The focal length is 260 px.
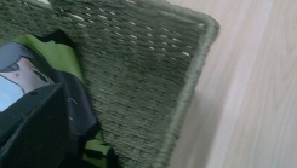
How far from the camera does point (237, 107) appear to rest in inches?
11.26

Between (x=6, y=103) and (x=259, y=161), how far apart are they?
9.14 inches

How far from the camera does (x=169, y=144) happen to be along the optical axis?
144mm

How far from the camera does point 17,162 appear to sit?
66mm

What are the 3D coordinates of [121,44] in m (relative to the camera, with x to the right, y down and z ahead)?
(-0.026, -0.040, 0.260)

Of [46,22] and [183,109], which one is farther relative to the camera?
[46,22]

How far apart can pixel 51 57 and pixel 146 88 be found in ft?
0.349

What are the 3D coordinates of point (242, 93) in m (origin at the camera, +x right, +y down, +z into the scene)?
(0.106, 0.011, 0.293)

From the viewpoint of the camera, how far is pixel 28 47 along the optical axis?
0.266m

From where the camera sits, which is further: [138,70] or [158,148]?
[138,70]

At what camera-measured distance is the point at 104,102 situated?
28.0cm

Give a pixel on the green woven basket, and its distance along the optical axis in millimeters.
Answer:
(146, 40), 236 millimeters

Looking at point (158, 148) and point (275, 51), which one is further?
point (275, 51)

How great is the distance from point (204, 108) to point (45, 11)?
0.629 ft

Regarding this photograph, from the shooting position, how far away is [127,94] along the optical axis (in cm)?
28.4

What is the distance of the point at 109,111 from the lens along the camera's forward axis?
27.5cm

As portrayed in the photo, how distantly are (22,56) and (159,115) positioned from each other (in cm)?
14.3

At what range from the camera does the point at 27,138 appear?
0.069 meters

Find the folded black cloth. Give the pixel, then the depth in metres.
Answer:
[81, 109], 0.268 metres
